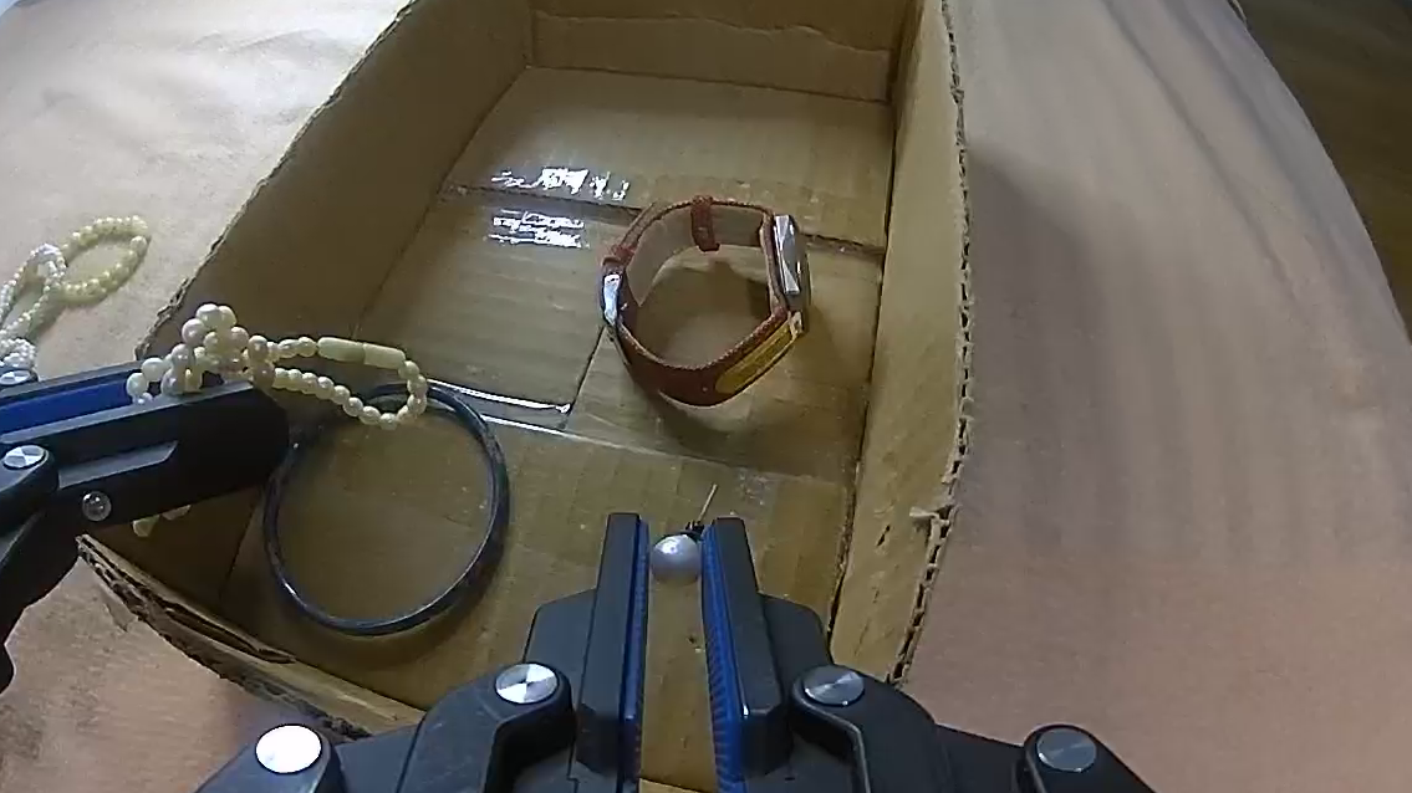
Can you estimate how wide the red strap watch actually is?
5.6 cm.
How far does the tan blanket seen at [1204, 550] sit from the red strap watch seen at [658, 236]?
18.3 cm.
